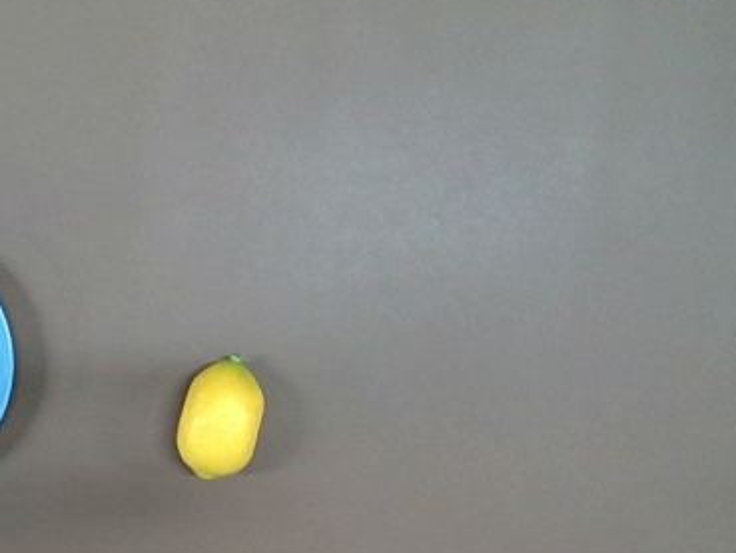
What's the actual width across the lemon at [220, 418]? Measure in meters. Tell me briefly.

The lemon at [220, 418] has a width of 0.058 m.

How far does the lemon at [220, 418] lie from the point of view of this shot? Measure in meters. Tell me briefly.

From the viewpoint of this photo, the lemon at [220, 418] is 0.543 m away.

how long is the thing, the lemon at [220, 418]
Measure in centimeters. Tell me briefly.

The longest side of the lemon at [220, 418] is approximately 9.2 cm.

